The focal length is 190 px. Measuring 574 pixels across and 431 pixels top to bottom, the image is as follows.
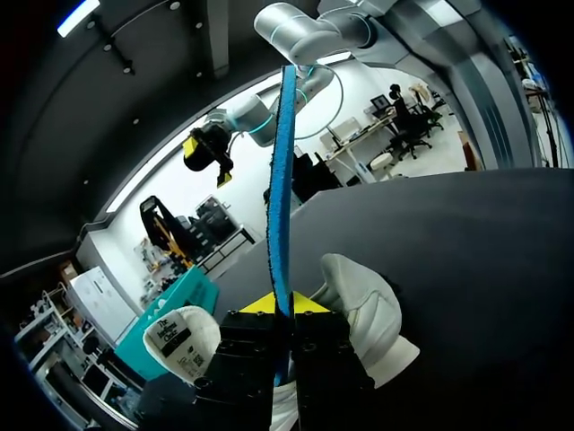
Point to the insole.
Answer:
(283,179)

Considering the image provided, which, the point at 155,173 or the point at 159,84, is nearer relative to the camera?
the point at 159,84

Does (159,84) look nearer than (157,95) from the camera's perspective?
Yes

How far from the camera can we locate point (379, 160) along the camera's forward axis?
6.986 ft

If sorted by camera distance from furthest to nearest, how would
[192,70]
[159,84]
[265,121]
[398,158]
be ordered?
[398,158]
[192,70]
[159,84]
[265,121]

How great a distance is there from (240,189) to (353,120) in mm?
2660

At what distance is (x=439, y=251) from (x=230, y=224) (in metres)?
2.706

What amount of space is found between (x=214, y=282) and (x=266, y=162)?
263.4 centimetres

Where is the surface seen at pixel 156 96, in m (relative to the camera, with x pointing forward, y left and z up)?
(2.147, 2.203, 2.106)

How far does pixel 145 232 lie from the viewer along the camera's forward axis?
2.769 m

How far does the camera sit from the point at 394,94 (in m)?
2.183

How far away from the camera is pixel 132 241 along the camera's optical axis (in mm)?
2710

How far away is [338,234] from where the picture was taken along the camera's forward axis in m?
0.441

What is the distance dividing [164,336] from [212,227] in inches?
106.36

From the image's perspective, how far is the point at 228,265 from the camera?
309.9cm

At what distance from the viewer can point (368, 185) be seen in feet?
1.913

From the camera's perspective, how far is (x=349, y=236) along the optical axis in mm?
396

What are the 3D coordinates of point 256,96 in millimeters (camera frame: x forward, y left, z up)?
(488, 88, 378)
